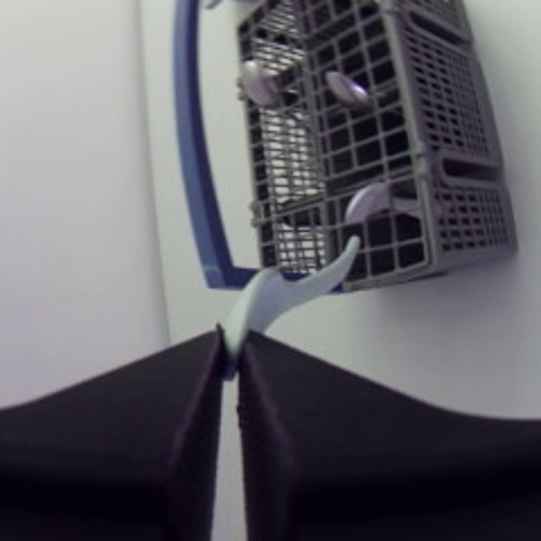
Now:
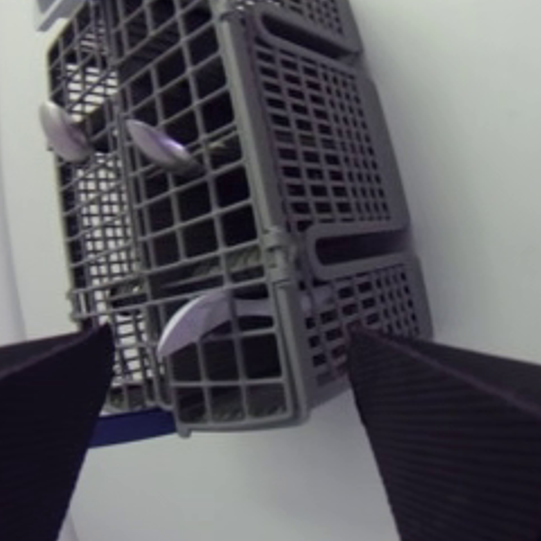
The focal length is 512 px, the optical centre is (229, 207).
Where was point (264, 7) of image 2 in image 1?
[410, 7]
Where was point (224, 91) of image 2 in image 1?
[388, 59]
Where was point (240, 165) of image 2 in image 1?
[398, 105]
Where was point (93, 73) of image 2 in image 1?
[280, 46]
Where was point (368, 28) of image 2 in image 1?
[476, 22]
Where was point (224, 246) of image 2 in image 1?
[386, 156]
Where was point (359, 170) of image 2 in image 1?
[469, 121]
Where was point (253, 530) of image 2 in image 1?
hidden
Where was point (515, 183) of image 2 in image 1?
out of view
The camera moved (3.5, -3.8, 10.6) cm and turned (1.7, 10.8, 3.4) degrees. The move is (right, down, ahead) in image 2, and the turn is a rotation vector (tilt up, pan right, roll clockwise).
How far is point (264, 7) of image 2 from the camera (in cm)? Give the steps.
Same point in image 1: (410, 7)
Lens distortion: too large to triangulate
Estimated depth ~ 21.2 cm
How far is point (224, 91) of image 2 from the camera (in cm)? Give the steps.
Same point in image 1: (388, 59)
Lens distortion: too large to triangulate
Estimated depth ~ 18.6 cm
